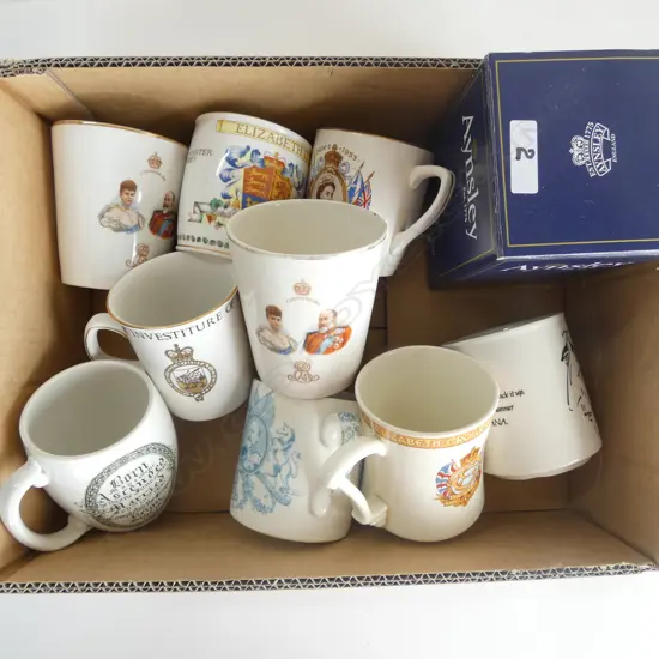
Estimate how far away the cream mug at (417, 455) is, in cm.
36.0
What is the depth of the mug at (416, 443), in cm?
36.0
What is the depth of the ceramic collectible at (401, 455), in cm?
36.0
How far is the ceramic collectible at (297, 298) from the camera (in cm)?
33.9
